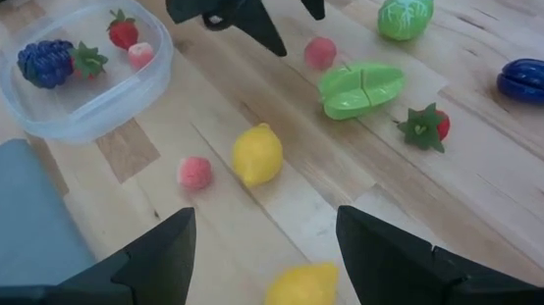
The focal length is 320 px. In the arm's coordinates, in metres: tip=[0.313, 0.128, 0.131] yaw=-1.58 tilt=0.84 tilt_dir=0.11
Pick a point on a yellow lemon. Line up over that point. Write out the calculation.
Yellow lemon: pixel (299, 300)
Spot straight below the gripper: (277, 277)
Gap right in the image ≈ 0.013 m
Gap up in the image ≈ -0.019 m
Image right, in the arm's axes = (cos(yaw), sin(yaw)) = (cos(-1.58), sin(-1.58)) = (-0.009, -1.000)
Image up, in the arm's axes = (-sin(yaw), cos(yaw)) = (1.000, -0.009)
Move = gap right * image right + gap up * image up = 0.013 * (-0.009, -1.000) + (-0.019) * (1.000, -0.009) = (-0.019, -0.013) m
Goal = tip + move = (0.313, 0.128) + (-0.019, -0.013) = (0.294, 0.115) m
Length of the move = sqrt((-0.019)^2 + (-0.013)^2) = 0.023 m
Already lined up (within 0.02 m)? 0.023 >= 0.02, so no
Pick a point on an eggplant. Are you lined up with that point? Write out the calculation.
Eggplant: pixel (524, 76)
Spot straight below the gripper: (277, 277)
Gap right in the image ≈ 0.216 m
Gap up in the image ≈ 0.153 m
Image right, in the arm's axes = (cos(yaw), sin(yaw)) = (cos(-1.58), sin(-1.58)) = (-0.009, -1.000)
Image up, in the arm's axes = (-sin(yaw), cos(yaw)) = (1.000, -0.009)
Move = gap right * image right + gap up * image up = 0.216 * (-0.009, -1.000) + 0.153 * (1.000, -0.009) = (0.151, -0.217) m
Goal = tip + move = (0.313, 0.128) + (0.151, -0.217) = (0.464, -0.089) m
Length of the move = sqrt(0.151^2 + (-0.217)^2) = 0.264 m
Lined up (within 0.02 m)? 0.264 >= 0.02, so no
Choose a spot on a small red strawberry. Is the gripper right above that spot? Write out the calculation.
Small red strawberry: pixel (88, 60)
Spot straight below the gripper: (277, 277)
Gap right in the image ≈ -0.186 m
Gap up in the image ≈ 0.218 m
Image right, in the arm's axes = (cos(yaw), sin(yaw)) = (cos(-1.58), sin(-1.58)) = (-0.009, -1.000)
Image up, in the arm's axes = (-sin(yaw), cos(yaw)) = (1.000, -0.009)
Move = gap right * image right + gap up * image up = -0.186 * (-0.009, -1.000) + 0.218 * (1.000, -0.009) = (0.220, 0.184) m
Goal = tip + move = (0.313, 0.128) + (0.220, 0.184) = (0.533, 0.312) m
Length of the move = sqrt(0.220^2 + 0.184^2) = 0.287 m
Lined up (within 0.02 m)? 0.287 >= 0.02, so no
